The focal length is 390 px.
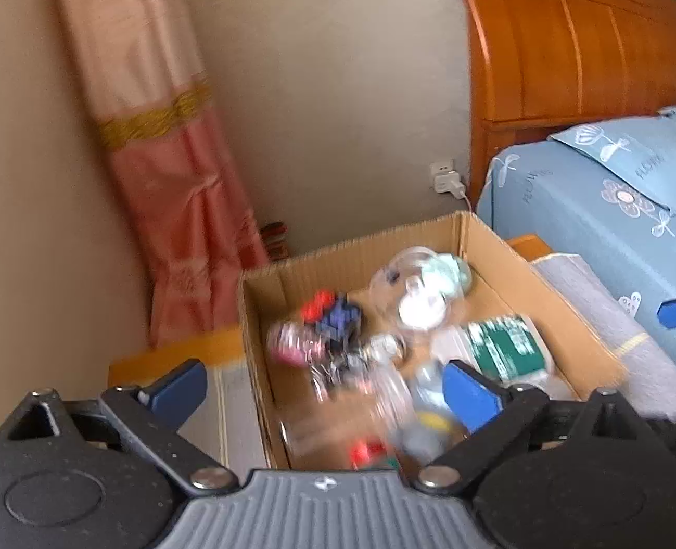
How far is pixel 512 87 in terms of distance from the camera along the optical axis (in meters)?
0.87

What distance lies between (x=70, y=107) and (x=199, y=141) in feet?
0.83

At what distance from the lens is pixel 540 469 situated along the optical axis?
2.26 inches

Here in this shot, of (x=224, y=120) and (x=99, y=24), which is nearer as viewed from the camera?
(x=99, y=24)

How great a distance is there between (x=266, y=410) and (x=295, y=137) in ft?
2.92

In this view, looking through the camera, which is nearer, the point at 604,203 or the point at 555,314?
the point at 555,314

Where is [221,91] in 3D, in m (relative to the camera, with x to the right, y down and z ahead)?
(-0.293, -0.465, 0.875)

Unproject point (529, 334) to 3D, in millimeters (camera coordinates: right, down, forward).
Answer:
(153, 48, 280)

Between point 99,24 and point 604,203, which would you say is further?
point 604,203

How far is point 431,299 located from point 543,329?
0.370 feet

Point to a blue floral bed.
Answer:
(632, 199)

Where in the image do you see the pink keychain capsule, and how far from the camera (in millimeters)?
(291, 344), 338 millimeters

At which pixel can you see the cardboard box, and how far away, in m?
(574,323), 0.268 m

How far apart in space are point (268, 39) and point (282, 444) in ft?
3.01

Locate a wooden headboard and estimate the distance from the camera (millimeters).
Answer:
(585, 37), 847 millimeters

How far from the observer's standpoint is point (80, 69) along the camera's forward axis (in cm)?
48.1

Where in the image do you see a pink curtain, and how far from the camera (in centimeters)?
(163, 183), 65.5 centimeters

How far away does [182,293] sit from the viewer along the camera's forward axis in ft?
2.37

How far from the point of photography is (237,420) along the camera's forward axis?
0.32m

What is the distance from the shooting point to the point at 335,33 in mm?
865

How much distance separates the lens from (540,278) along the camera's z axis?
1.003 ft

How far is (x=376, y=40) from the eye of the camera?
0.90 meters
